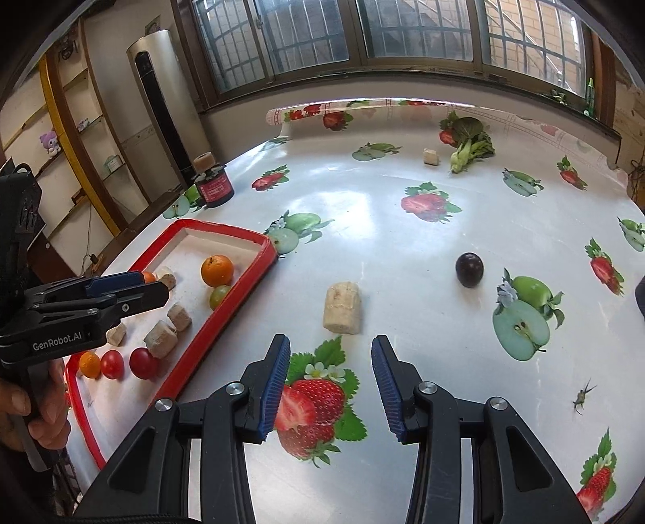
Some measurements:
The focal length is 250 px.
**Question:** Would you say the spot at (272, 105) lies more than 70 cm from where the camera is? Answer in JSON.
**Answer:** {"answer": true}

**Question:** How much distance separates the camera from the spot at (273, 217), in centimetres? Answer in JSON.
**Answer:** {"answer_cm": 31.6}

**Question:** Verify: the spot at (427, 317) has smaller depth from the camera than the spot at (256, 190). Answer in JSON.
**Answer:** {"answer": true}

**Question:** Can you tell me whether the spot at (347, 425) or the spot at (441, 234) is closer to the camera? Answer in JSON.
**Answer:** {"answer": "spot at (347, 425)"}

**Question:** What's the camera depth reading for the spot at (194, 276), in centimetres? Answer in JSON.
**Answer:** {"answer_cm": 26.7}

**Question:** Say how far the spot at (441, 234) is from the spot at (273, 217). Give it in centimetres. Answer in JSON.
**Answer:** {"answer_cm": 20.8}

